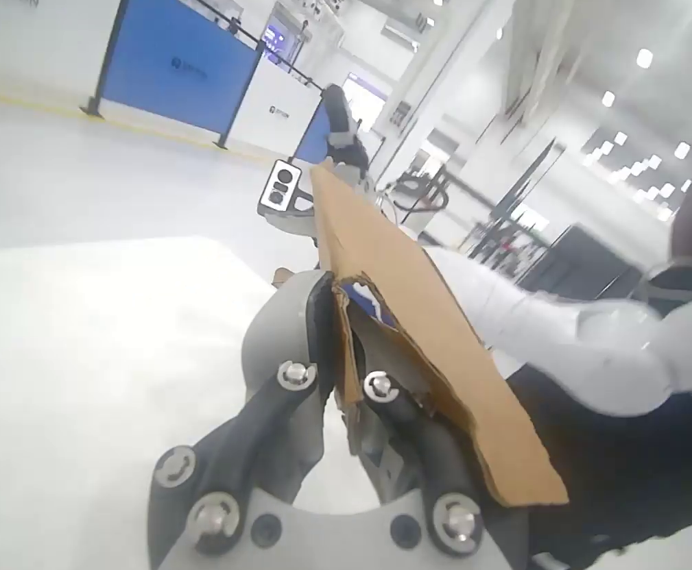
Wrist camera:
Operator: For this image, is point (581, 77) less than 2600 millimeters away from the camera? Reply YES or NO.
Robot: NO.
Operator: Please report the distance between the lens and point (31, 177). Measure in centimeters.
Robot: 163.3
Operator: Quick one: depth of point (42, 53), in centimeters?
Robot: 214.9
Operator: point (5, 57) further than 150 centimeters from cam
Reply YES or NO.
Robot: YES.
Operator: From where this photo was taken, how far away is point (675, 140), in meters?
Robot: 4.900
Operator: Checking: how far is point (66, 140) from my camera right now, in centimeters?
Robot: 211.1
